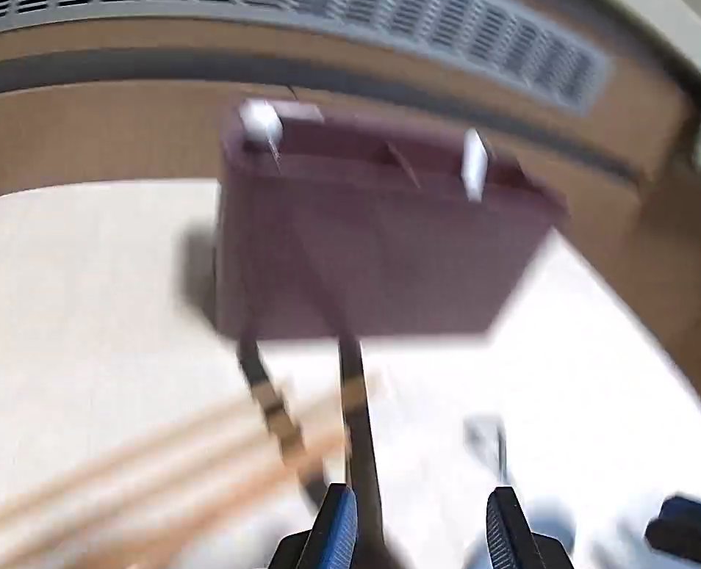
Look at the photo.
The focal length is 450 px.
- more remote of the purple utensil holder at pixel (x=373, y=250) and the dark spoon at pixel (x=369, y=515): the purple utensil holder
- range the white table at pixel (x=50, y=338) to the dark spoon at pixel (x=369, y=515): 7.3 in
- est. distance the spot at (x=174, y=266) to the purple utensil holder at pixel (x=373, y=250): 5.4 in
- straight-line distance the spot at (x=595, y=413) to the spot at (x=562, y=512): 3.6 in
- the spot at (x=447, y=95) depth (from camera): 14.9 in
